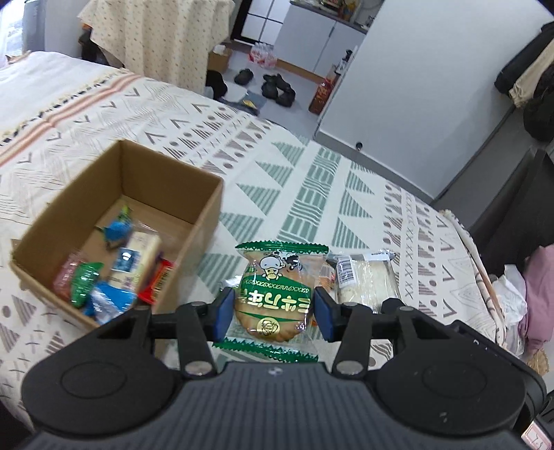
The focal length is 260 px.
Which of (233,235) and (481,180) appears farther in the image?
(481,180)

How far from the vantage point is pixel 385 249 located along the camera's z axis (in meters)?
0.421

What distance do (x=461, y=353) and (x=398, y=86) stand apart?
149.2 centimetres

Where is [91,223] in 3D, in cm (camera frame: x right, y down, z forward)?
(-22.5, -0.8, 25.8)

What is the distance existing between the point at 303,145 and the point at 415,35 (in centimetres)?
111.1

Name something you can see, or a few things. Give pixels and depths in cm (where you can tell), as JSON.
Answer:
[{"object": "open cardboard box", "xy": [204, 208]}, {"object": "green-edged cracker packet", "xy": [275, 287], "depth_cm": 13.5}, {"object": "patterned cloth", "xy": [312, 180], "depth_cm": 48.2}, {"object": "clear-wrapped sandwich pack", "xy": [364, 280]}]

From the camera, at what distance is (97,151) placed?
1.172 ft

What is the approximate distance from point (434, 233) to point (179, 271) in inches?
20.90

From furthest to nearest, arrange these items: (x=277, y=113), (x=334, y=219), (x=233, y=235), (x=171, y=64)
(x=277, y=113), (x=171, y=64), (x=334, y=219), (x=233, y=235)

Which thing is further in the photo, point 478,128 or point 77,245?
point 478,128

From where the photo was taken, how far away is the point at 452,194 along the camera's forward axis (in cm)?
130.1

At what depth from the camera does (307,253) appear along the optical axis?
0.488ft

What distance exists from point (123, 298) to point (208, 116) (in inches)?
18.14

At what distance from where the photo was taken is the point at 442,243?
484mm

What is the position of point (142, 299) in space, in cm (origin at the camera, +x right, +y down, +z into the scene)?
(-13.1, 6.8, 22.5)

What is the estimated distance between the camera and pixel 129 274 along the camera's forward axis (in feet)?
0.746

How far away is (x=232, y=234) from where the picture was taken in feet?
1.137

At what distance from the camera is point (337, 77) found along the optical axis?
1498mm
